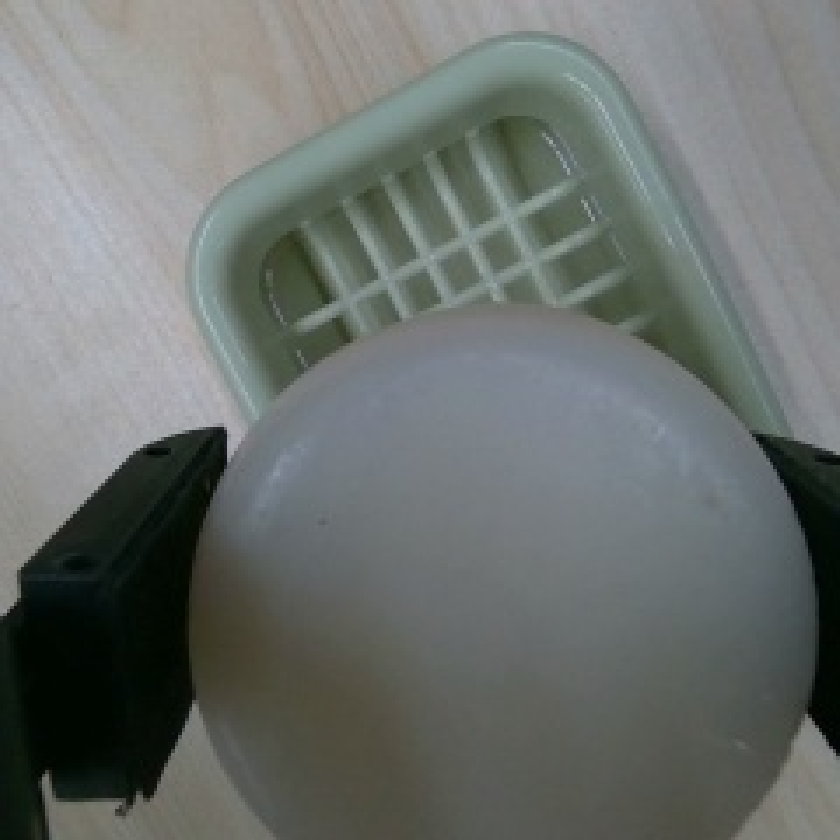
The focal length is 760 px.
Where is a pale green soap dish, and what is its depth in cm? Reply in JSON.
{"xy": [481, 194], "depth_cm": 14.6}
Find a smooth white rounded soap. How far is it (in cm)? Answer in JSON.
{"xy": [505, 607], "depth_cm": 7.2}
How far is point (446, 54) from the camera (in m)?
0.159
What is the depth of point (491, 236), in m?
0.147
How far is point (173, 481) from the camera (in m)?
0.083
